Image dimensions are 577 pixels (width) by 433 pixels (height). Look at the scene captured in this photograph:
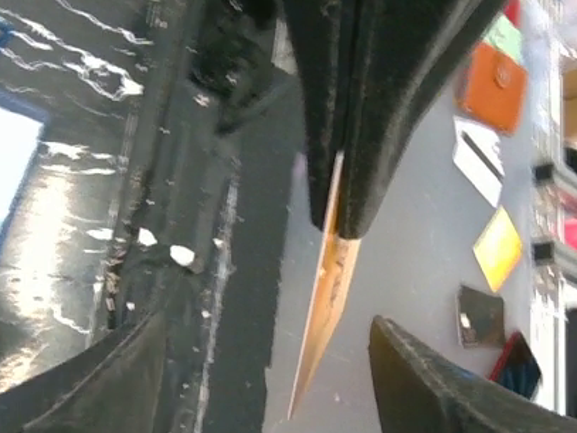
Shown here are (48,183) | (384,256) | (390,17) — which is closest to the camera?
(390,17)

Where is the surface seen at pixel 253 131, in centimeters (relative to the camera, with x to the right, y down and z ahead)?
(-2.8, -6.7, 44.6)

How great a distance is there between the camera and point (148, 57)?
399 mm

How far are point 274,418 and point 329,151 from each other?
1.104 feet

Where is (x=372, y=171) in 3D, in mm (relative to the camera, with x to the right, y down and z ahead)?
(16, -9, 110)

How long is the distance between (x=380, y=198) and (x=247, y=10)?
0.369 meters

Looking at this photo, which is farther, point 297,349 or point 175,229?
point 297,349

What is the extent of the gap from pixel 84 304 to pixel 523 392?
0.505 m

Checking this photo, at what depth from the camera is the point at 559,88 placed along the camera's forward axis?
83.5cm

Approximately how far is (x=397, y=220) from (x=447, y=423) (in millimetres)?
460

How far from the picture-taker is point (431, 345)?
53.9 cm

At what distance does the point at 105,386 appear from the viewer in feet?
0.334

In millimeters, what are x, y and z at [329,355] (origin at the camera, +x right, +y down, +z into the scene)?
(34, 115, 452)

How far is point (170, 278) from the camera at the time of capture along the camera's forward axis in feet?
1.237

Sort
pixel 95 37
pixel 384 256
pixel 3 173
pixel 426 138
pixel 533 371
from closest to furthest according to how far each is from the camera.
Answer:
pixel 3 173
pixel 95 37
pixel 384 256
pixel 426 138
pixel 533 371

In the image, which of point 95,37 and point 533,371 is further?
point 533,371

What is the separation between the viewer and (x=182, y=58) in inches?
16.45

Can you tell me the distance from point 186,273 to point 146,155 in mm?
85

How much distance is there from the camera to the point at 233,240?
0.414 m

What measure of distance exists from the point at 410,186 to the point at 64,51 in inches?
13.56

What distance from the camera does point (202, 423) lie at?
0.366 m

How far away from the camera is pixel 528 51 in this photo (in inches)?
30.75
